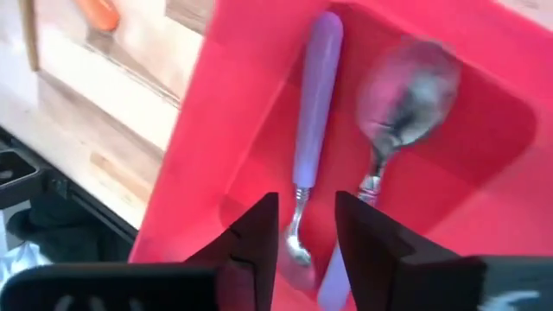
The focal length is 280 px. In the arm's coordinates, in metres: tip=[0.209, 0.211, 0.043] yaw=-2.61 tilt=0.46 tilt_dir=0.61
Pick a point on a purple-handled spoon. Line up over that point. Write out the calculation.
Purple-handled spoon: at (327, 33)
Going straight down, the gripper lands at: (344, 156)
Gap right in the picture ≈ -0.012 m
Gap up in the picture ≈ 0.061 m
Picture right, in the arm's axes = (cos(yaw), sin(yaw)) = (cos(-2.61), sin(-2.61)) = (-0.862, -0.507)
Picture up, in the arm's axes = (-sin(yaw), cos(yaw)) = (0.507, -0.862)
Move = gap right * picture right + gap up * picture up = -0.012 * (-0.862, -0.507) + 0.061 * (0.507, -0.862) = (0.041, -0.046) m
New position = tip + move = (0.209, 0.211) + (0.041, -0.046) = (0.250, 0.165) m
Distance to move = sqrt(0.041^2 + (-0.046)^2) = 0.062 m
Lined up before moving (within 0.02 m)? 0.062 >= 0.02, so no
